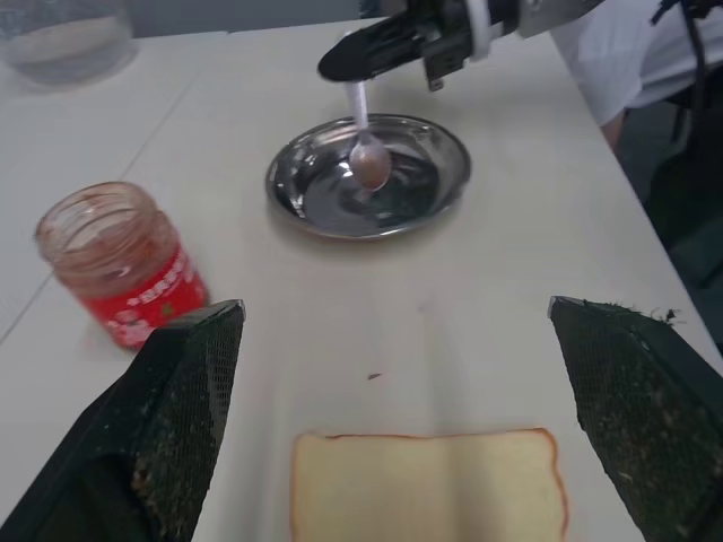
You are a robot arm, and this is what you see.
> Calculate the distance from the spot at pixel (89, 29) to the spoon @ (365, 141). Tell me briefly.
About 419 millimetres apart.
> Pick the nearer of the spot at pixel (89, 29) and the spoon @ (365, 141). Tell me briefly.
It's the spoon @ (365, 141).
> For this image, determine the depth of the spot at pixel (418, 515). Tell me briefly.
173 millimetres from the camera.
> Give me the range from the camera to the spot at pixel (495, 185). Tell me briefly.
It's roughly 309 millimetres from the lens.
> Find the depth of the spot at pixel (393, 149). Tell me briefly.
About 338 millimetres from the camera.
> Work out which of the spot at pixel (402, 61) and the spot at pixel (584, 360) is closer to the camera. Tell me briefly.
Pretty sure it's the spot at pixel (584, 360).
